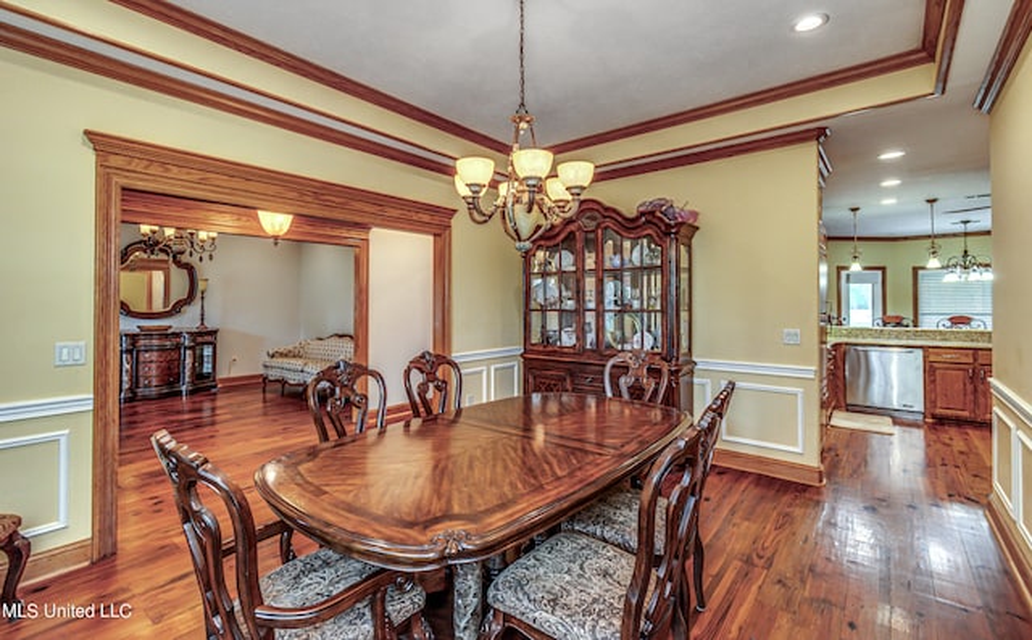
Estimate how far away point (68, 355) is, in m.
2.393
